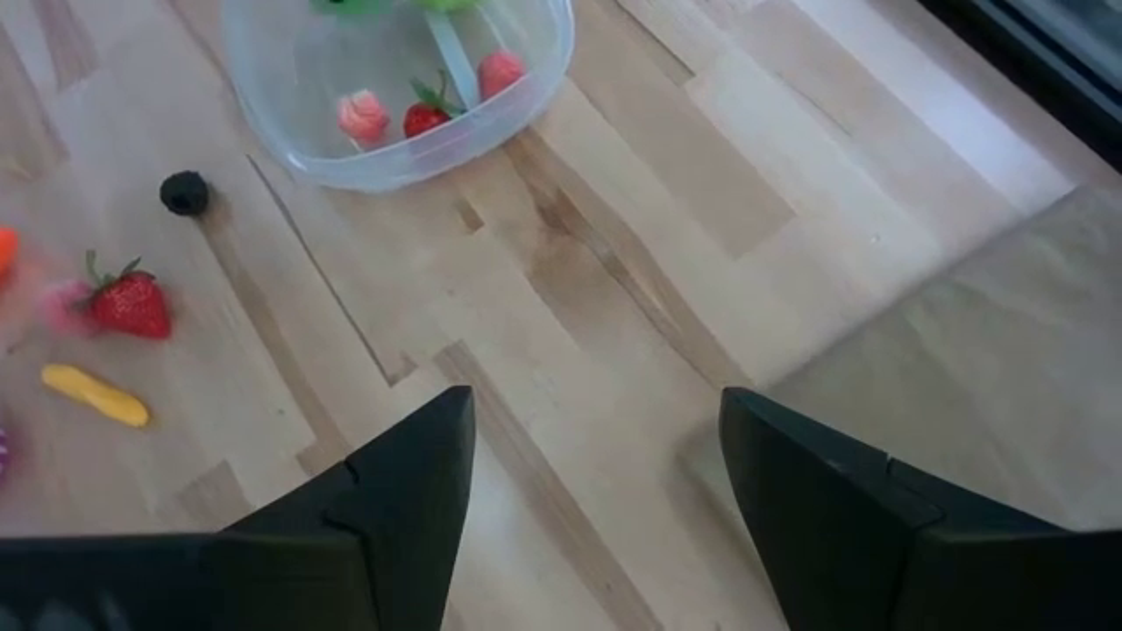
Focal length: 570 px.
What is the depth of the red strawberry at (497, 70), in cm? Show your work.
True span ~ 2.5 cm
Opposite edges: (479, 83), (517, 58)
Span in pixels = sqrt((517 - 479)**2 + (83 - 58)**2) = 45 px
Distance from the camera = focal length * true span / span in pixels = 570 * 2.5 / 45 = 31.7 cm
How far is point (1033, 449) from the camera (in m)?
0.25
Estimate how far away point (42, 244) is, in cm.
32.7
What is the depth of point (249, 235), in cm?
31.8
